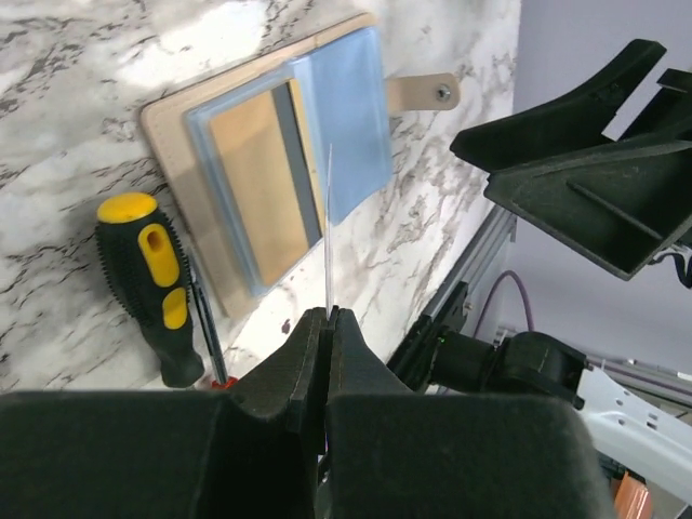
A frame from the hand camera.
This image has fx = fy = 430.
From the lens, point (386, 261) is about 34.4 cm away.
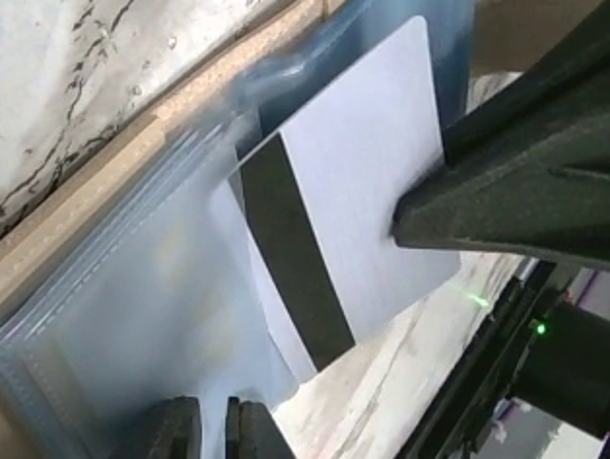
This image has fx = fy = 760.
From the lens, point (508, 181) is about 17.4 cm away.
